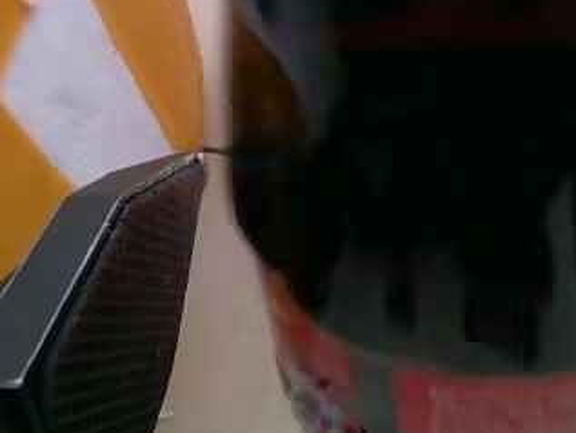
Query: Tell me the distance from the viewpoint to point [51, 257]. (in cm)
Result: 7.0
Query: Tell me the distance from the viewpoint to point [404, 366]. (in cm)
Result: 6.9
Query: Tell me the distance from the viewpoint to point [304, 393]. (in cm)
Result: 8.0
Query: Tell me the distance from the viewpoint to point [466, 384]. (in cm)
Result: 6.8
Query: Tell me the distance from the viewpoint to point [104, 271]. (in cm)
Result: 6.9
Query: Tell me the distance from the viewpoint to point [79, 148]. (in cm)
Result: 13.4
